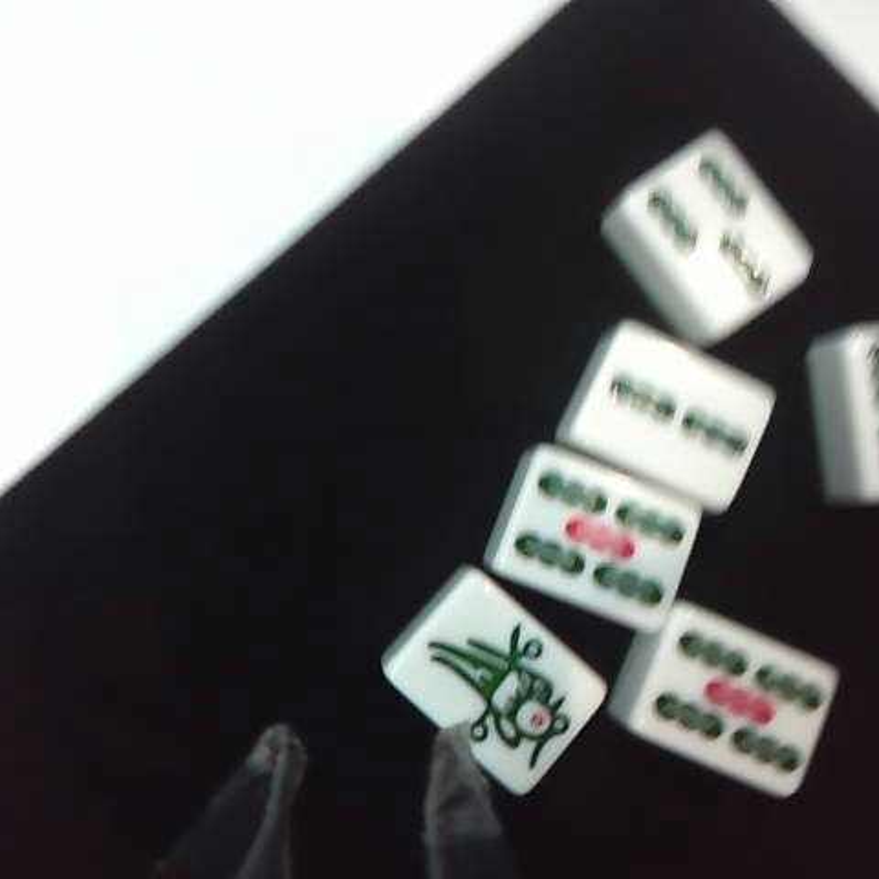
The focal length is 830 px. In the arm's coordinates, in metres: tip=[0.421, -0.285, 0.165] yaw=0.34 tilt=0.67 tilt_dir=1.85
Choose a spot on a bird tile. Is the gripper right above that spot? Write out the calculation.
Bird tile: at (495, 680)
Spot straight below the gripper: (377, 664)
Gap right in the picture ≈ 0.027 m
Gap up in the picture ≈ -0.001 m
Picture right, in the arm's axes = (cos(yaw), sin(yaw)) = (cos(0.34), sin(0.34)) = (0.943, 0.333)
Picture up, in the arm's axes = (-sin(yaw), cos(yaw)) = (-0.333, 0.943)
Move = gap right · picture right + gap up · picture up = 0.027 · (0.943, 0.333) + (-0.001) · (-0.333, 0.943) = (0.026, 0.008) m
Goal = tip + move = (0.421, -0.285) + (0.026, 0.008) = (0.447, -0.277) m
Distance to move = √(0.026² + 0.008²) = 0.027 m
Lined up (within 0.02 m)? 0.027 ≥ 0.02, so no
